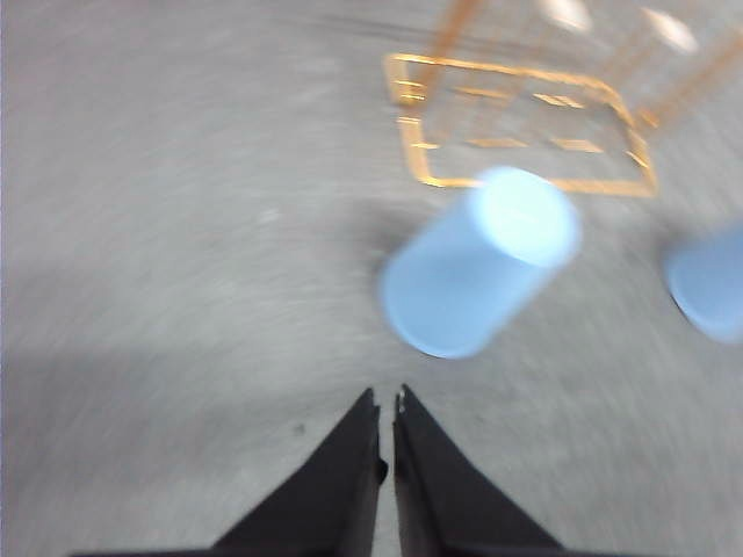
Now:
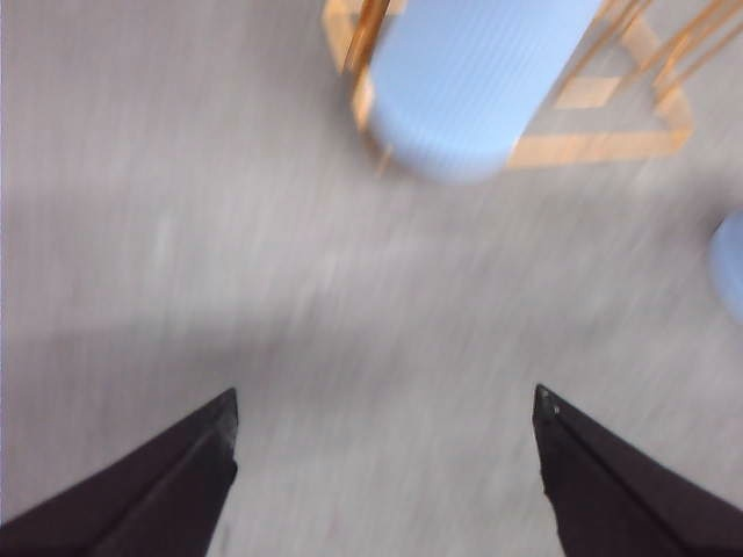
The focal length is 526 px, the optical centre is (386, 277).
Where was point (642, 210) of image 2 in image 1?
[614, 235]
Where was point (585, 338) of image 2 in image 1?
[568, 321]
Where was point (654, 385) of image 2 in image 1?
[620, 361]
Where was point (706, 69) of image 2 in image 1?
[668, 137]
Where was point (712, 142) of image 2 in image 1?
[671, 191]
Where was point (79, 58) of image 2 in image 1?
[209, 92]
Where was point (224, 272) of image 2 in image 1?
[305, 245]
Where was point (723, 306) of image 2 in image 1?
[677, 311]
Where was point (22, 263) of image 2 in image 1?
[168, 224]
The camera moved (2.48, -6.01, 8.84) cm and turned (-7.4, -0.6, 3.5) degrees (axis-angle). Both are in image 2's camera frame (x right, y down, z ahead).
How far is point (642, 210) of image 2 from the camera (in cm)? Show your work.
In image 1: (614, 235)
Lens distortion: small
Corrected for the turn = (614, 235) rotated by (7.4, 0.6, -3.5) degrees = (620, 151)
Parallax in y = 151 - 210 = -59 px
Pixels from centre = 151 - 277 = -126 px
Depth = (focal length * move down - pixels from centre * move ahead) / parallax = (526 * (-6.01) - (-126) * 8.84) / (-59) = (-3161.26 - (-1113.84)) / (-59) = -2047.42 / (-59) = 34.7 cm
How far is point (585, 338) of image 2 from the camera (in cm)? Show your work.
In image 1: (568, 321)
Lens distortion: small
Corrected for the turn = (568, 321) rotated by (7.4, 0.6, -3.5) degrees = (574, 242)
Parallax in y = 242 - 338 = -96 px
Pixels from centre = 242 - 277 = -35 px
Depth = (focal length * move down - pixels from centre * move ahead) / parallax = (526 * (-6.01) - (-35) * 8.84) / (-96) = (-3161.26 - (-309.4)) / (-96) = -2851.86 / (-96) = 29.7 cm
